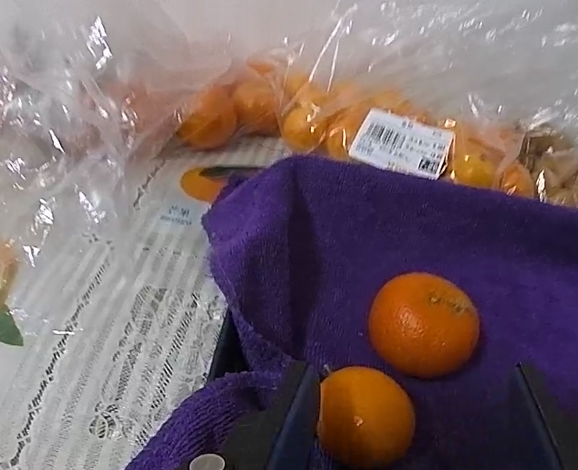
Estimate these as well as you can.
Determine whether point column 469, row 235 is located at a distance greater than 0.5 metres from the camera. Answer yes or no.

No

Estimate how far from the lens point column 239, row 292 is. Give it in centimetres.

Its depth is about 15.8 centimetres.

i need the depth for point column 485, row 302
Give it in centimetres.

Approximately 20.9 centimetres.

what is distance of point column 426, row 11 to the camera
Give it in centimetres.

Maybe 29.6 centimetres.

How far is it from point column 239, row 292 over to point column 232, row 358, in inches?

It's about 0.9 inches.

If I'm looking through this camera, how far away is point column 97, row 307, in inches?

7.7 inches.

